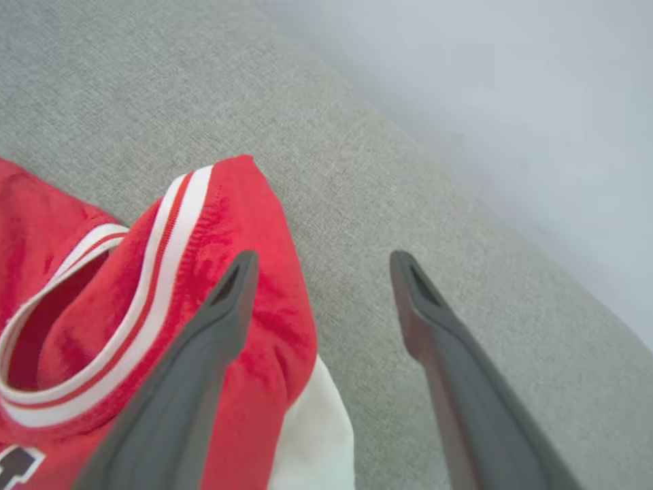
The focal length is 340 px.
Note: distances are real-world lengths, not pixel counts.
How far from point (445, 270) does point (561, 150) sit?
24.0 cm

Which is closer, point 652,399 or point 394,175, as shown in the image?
point 394,175

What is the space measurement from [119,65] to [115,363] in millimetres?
171

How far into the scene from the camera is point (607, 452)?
230mm

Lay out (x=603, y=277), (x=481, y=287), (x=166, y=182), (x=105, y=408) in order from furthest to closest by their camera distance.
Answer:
(x=603, y=277)
(x=481, y=287)
(x=166, y=182)
(x=105, y=408)

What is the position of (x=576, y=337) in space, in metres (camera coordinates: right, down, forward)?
(0.192, 0.071, 0.254)

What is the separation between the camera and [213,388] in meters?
0.074

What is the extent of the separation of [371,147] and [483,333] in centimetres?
14.8

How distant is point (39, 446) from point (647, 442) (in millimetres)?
391

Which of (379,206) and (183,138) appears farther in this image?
(379,206)

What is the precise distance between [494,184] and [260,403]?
40.3cm

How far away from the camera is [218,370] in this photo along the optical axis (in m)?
0.077

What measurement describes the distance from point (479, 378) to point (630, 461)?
291mm

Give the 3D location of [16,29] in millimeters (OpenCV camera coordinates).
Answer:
(-176, -122, 172)

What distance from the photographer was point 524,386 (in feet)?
0.713

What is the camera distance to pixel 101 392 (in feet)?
0.370

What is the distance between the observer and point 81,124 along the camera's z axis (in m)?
0.168

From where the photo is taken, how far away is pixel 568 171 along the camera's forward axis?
1.180 feet

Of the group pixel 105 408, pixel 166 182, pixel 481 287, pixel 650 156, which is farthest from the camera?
pixel 650 156

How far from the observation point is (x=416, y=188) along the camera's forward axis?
0.241 metres

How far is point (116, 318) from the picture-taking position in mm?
125

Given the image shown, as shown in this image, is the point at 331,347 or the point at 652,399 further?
the point at 652,399

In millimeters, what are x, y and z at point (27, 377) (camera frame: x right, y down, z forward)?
(-110, 49, 115)
